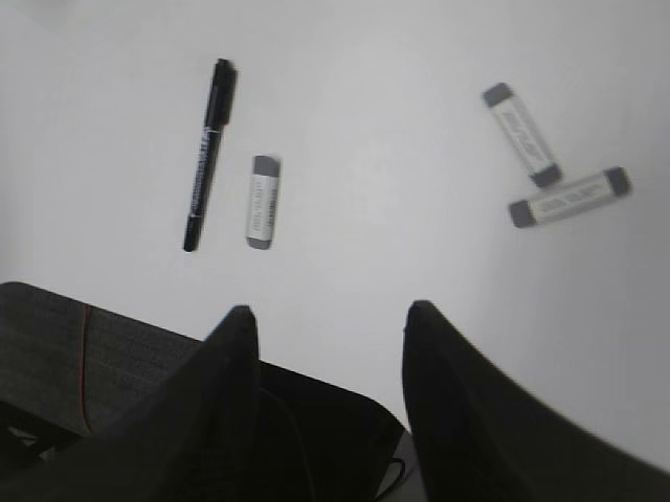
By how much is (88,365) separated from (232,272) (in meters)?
1.344

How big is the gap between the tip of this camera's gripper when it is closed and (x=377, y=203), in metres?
0.222

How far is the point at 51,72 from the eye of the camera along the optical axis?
15.71 inches

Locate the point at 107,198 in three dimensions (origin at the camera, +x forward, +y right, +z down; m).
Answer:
(0.398, -0.177, -0.026)

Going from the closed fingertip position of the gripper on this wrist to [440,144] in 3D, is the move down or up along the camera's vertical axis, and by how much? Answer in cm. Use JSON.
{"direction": "up", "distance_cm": 8.0}

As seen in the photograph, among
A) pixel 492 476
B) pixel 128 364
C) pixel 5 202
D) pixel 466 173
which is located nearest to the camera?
pixel 492 476

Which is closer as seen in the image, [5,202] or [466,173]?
[466,173]

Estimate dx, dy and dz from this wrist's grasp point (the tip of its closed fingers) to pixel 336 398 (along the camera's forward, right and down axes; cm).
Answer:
(24.0, 0.1, 9.2)

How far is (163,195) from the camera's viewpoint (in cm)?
38.3

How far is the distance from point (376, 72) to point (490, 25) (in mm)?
72

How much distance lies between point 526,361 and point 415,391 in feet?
0.793

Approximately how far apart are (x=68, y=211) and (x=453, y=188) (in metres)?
0.299

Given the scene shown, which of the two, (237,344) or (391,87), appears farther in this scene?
(391,87)

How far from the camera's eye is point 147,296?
0.398 meters

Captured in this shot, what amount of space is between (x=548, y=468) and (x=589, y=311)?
0.913 feet

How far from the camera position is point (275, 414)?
1.215 feet

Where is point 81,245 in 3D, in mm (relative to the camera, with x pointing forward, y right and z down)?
(411, -203, 11)

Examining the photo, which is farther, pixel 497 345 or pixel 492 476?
pixel 497 345

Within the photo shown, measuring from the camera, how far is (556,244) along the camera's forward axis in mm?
309

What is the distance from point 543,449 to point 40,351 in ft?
5.806

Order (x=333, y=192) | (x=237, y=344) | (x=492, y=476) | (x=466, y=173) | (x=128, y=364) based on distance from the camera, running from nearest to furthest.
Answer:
1. (x=492, y=476)
2. (x=237, y=344)
3. (x=466, y=173)
4. (x=333, y=192)
5. (x=128, y=364)

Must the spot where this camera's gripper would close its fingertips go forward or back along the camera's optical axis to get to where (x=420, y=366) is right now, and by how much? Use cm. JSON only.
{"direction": "back", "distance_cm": 2.0}

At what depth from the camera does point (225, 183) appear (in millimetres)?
367

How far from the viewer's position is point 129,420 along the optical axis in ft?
0.243

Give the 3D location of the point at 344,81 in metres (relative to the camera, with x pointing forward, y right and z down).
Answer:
(0.334, 0.005, -0.098)

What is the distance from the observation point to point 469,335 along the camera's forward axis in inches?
12.99

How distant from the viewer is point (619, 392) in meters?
0.309
